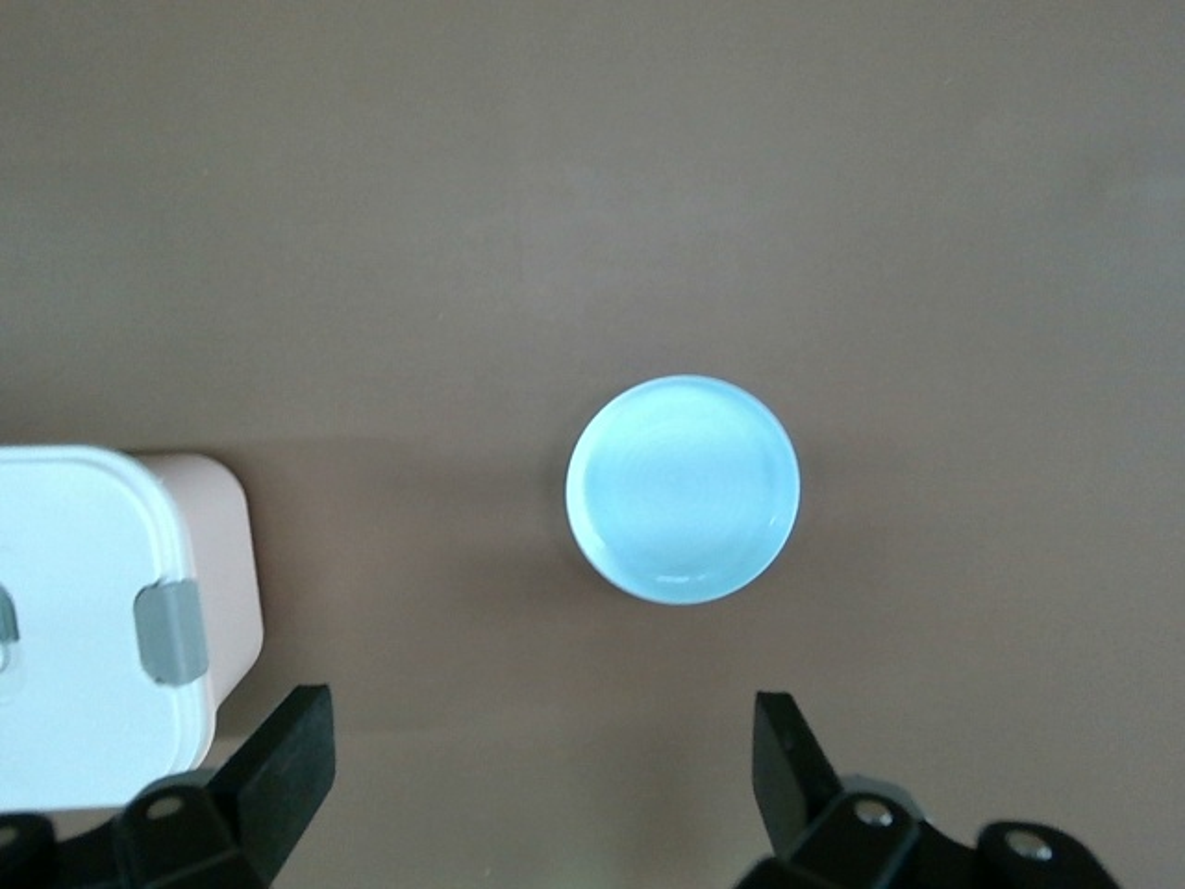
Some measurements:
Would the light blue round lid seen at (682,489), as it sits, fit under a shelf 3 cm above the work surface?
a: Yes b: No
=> a
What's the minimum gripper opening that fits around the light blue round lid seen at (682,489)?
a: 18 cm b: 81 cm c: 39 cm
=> a
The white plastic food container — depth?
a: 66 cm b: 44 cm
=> b
